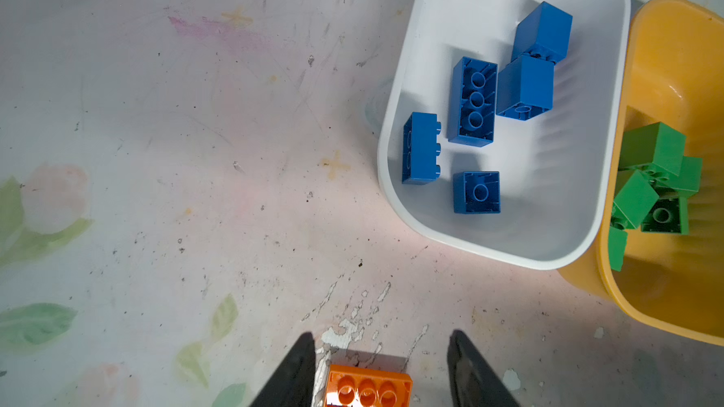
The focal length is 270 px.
**Could the fingertips reach the green brick at (636, 197) by traveling at most 4.1 inches in a straight line? Reply YES or NO.**
NO

**in the image, relative to the green brick at (636, 197), is the small blue brick at (421, 148) left or right?**
left

**would the gripper's fingertips end up short of the small blue brick at (421, 148) after going 10 inches forward? Reply YES or NO.**
NO

